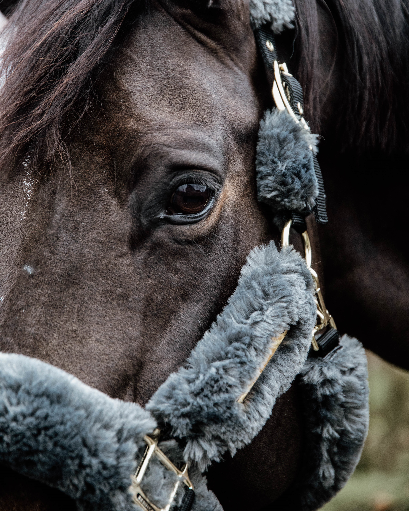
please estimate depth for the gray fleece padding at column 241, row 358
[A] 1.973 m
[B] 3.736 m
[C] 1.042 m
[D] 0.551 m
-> [D] 0.551 m
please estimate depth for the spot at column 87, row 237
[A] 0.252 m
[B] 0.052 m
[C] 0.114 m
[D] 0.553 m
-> [D] 0.553 m
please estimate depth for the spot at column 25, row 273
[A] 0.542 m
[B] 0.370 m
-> [A] 0.542 m
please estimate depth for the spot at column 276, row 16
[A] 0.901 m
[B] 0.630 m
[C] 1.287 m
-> [B] 0.630 m
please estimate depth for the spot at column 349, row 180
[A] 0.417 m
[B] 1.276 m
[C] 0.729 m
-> [C] 0.729 m
